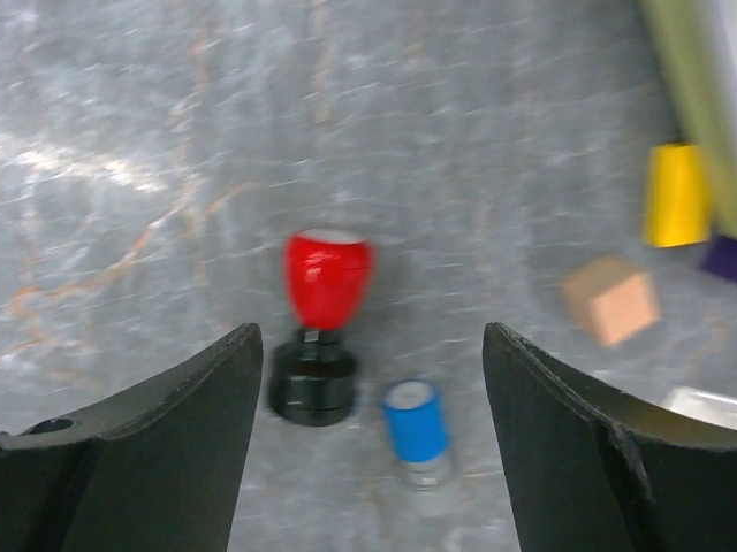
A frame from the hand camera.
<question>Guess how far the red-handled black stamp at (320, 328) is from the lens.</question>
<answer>20.3 cm</answer>
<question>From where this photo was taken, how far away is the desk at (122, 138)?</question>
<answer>18.9 cm</answer>
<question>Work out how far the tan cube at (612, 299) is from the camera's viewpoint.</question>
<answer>22.9 cm</answer>
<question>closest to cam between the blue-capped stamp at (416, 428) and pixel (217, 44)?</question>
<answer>pixel (217, 44)</answer>
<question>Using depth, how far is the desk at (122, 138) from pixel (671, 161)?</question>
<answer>24.1 cm</answer>
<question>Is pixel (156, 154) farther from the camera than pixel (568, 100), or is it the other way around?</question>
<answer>pixel (568, 100)</answer>
